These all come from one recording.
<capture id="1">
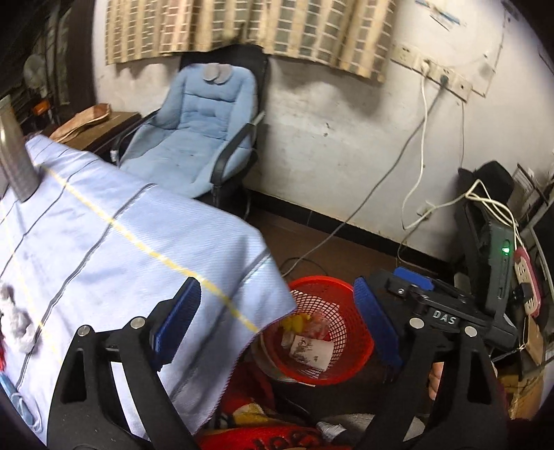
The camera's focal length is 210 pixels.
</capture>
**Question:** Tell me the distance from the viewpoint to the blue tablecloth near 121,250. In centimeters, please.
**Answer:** 16.4 centimeters

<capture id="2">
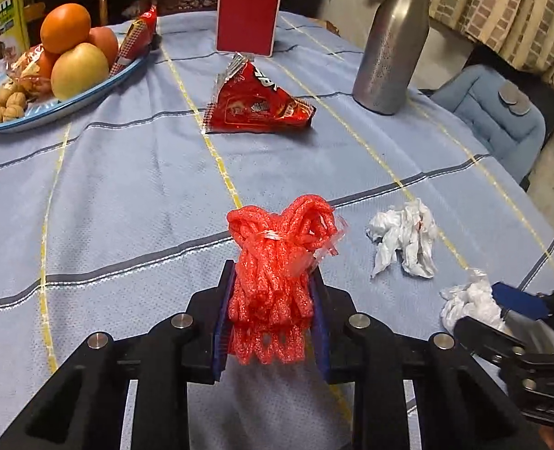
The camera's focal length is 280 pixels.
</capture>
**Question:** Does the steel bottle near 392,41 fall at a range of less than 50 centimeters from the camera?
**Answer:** yes

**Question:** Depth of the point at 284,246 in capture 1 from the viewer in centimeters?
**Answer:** 113.2 centimeters

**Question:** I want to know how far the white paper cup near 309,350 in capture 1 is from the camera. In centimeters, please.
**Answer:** 36.4 centimeters

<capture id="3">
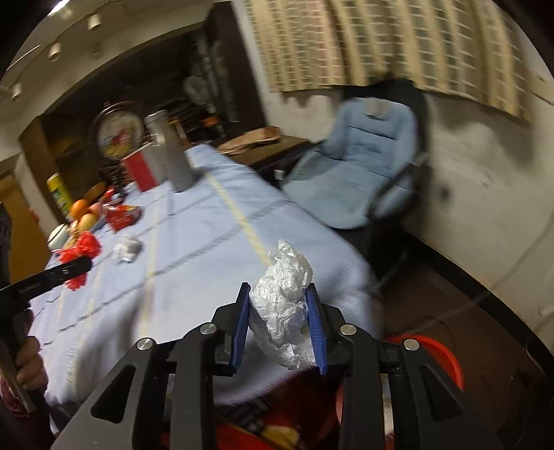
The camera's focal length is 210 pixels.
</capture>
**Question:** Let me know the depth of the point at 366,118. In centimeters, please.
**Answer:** 72.9 centimeters

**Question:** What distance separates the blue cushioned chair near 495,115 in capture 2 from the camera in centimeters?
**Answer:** 70.5 centimeters

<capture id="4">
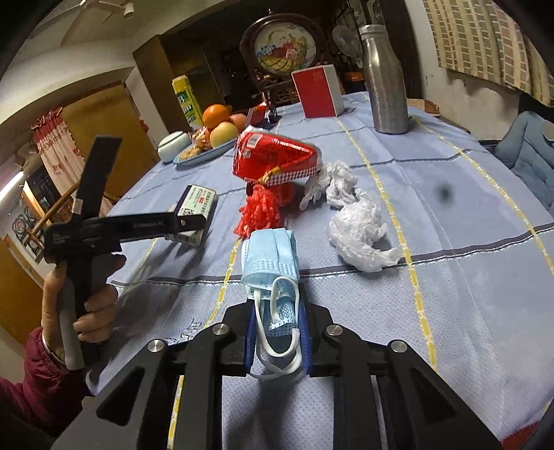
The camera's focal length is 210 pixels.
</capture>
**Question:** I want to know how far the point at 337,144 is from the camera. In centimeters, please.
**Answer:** 33.8 centimeters

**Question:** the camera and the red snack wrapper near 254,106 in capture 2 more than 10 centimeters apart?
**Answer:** yes

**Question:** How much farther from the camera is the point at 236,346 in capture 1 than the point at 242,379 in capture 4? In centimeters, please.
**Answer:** 5.9 centimeters

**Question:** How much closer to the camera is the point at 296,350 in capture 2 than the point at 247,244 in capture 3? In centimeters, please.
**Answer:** 15.2 centimeters

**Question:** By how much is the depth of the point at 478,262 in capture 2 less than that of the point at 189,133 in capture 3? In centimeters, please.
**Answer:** 358.8 centimeters

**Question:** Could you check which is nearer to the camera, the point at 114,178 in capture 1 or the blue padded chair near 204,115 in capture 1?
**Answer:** the point at 114,178 in capture 1

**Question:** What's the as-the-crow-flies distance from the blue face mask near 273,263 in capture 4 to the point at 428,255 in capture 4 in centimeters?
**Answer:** 12.3 centimeters

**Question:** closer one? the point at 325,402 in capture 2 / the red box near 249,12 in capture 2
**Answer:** the point at 325,402 in capture 2

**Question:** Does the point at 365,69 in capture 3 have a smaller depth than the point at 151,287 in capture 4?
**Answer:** no

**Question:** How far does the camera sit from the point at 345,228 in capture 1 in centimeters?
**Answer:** 115.4 centimeters

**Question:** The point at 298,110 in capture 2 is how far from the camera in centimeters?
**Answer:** 25.5 centimeters

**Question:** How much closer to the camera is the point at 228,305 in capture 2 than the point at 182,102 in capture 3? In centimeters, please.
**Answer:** 355.6 centimeters

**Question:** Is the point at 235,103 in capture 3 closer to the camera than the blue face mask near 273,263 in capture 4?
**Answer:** no

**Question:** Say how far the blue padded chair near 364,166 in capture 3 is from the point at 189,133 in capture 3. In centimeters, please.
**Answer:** 411.5 centimeters

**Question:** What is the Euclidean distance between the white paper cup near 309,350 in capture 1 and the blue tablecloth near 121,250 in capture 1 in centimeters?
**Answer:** 37.1 centimeters

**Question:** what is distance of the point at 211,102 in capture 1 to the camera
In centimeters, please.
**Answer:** 75.5 centimeters

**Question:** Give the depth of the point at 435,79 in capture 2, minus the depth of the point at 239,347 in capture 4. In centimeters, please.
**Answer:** 89.2 centimeters

